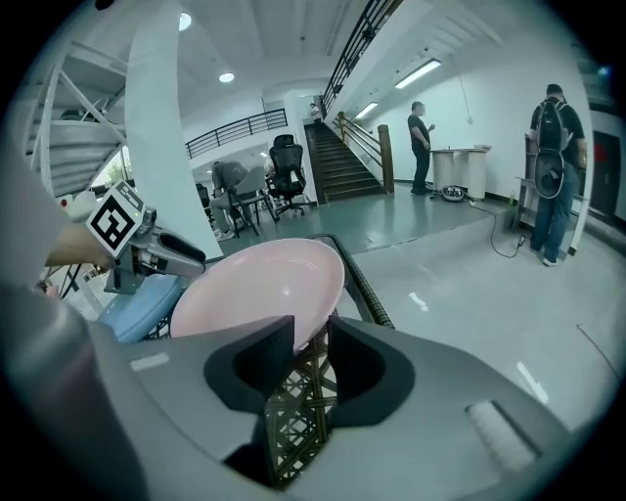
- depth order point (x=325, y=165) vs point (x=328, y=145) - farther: point (x=328, y=145)
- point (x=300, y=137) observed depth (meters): 2.0
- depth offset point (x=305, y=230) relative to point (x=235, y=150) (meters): -3.6
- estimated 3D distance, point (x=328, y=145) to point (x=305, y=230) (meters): 3.6
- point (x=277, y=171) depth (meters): 1.8
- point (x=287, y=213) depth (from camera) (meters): 2.4
